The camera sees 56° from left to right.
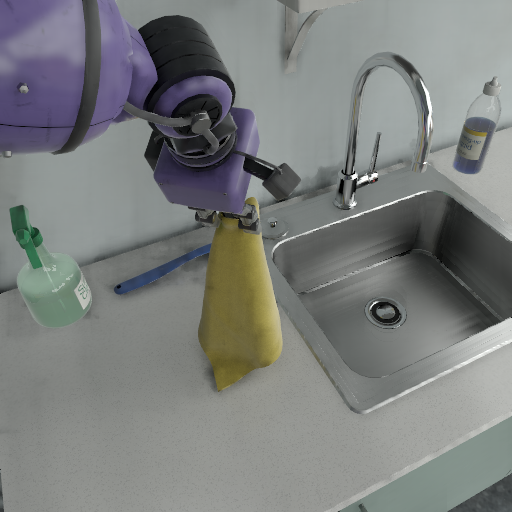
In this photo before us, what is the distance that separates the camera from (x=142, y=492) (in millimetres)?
648

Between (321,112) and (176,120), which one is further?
(321,112)

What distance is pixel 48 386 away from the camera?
2.523ft

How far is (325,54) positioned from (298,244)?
0.37 meters

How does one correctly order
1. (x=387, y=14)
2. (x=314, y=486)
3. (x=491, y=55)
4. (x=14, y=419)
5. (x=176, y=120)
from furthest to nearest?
(x=491, y=55) → (x=387, y=14) → (x=14, y=419) → (x=314, y=486) → (x=176, y=120)

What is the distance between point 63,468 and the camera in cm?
67.5

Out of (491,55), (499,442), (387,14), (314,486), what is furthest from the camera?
(491,55)

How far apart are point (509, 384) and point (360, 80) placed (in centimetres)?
56.3

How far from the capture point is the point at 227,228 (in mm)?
614

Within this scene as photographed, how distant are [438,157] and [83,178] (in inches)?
32.90

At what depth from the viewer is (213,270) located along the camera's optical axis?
26.26 inches

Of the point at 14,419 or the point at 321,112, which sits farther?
the point at 321,112

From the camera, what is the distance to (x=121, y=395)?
0.75 meters

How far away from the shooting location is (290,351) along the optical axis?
0.80 metres

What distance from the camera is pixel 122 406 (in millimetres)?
740

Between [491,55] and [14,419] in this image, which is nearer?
[14,419]

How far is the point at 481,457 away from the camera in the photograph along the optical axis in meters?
1.04

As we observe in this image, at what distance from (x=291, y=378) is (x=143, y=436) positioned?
0.24m

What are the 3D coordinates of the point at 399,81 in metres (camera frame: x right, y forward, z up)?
(0.305, 1.023, 0.371)

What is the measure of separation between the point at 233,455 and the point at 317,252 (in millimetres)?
503

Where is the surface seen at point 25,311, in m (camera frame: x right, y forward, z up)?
(-0.423, 0.882, -0.102)

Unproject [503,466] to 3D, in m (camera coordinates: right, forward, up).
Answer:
(0.639, 1.242, -0.544)

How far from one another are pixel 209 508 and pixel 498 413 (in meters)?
0.44
